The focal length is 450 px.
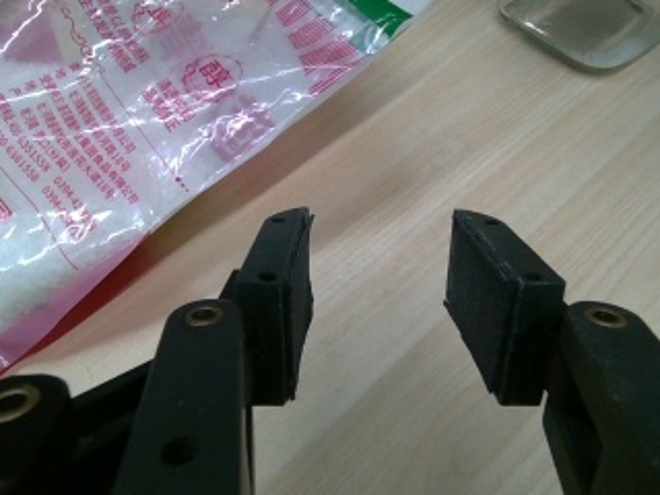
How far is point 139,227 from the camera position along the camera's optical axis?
14.9 cm

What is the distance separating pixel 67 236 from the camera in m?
0.149

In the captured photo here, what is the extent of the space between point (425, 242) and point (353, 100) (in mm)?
80

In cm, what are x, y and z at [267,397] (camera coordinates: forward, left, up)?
(8.3, 1.2, -2.8)

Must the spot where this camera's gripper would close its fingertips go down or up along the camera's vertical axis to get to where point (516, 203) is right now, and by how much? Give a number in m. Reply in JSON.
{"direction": "up", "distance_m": 0.019}

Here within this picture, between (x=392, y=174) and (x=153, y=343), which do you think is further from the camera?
(x=392, y=174)

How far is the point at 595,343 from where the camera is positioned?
6.4 centimetres

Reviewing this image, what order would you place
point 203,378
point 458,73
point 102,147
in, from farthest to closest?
point 458,73 → point 102,147 → point 203,378

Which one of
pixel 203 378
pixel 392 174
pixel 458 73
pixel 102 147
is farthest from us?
pixel 458 73

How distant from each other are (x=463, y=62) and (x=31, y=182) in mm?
184

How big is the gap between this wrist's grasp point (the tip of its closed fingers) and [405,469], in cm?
6.7

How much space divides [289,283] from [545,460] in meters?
0.103

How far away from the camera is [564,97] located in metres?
0.195

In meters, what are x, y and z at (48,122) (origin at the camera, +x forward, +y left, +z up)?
(0.152, 0.093, 0.041)

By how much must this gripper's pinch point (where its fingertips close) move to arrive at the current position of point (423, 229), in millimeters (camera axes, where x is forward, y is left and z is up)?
(58, -20, 9)

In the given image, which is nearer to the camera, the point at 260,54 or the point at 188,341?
the point at 188,341

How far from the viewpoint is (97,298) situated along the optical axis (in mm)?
167

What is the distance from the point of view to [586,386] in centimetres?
6.2

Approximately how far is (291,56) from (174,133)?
0.156ft

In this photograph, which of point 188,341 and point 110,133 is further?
point 110,133

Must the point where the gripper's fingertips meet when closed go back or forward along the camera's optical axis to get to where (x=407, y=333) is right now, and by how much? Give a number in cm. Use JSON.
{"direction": "forward", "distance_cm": 4.0}

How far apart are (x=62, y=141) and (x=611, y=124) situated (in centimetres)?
21.2

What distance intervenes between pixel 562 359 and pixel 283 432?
9.3cm

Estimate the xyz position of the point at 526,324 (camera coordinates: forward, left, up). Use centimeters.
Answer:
(7.6, -3.4, -1.4)

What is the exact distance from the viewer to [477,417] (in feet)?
0.446

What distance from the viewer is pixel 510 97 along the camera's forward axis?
197 mm

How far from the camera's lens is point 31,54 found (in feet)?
0.525
